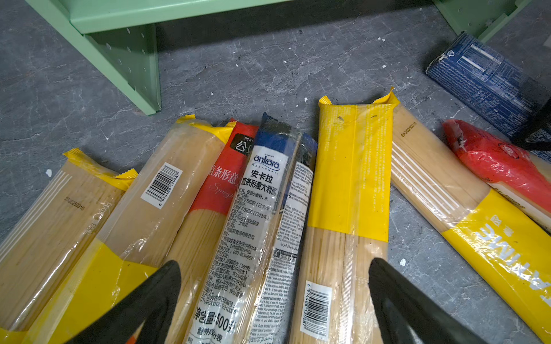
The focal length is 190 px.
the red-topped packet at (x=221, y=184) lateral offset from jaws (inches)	left 2
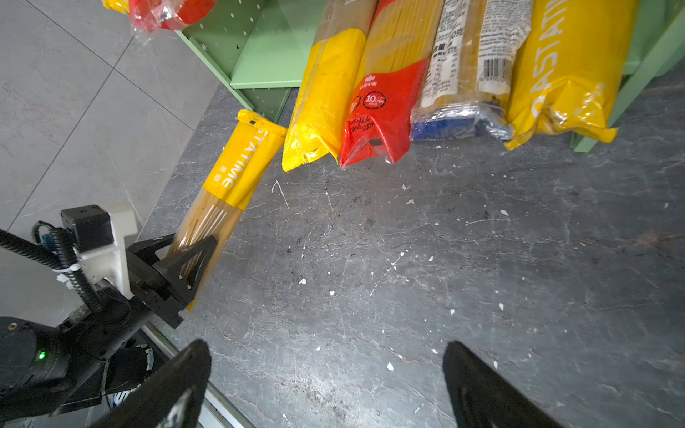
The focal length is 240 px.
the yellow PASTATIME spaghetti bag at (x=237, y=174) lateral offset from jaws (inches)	left 5
